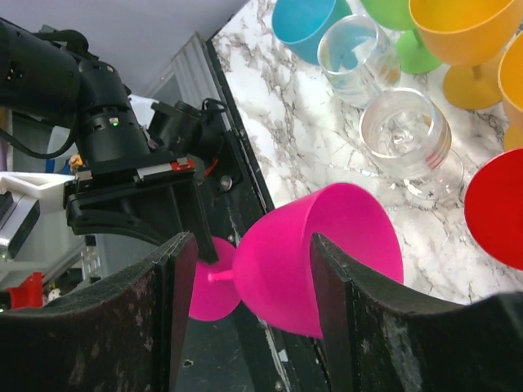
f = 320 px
Question: how far forward must the claw go to be level with the green cup located at (391, 14)
I need it in cm.
Answer: 26.3 centimeters

Question: Sideways move to line up with the green cup located at (391, 14), please. I need it in cm.
Answer: right: 13.4 centimeters

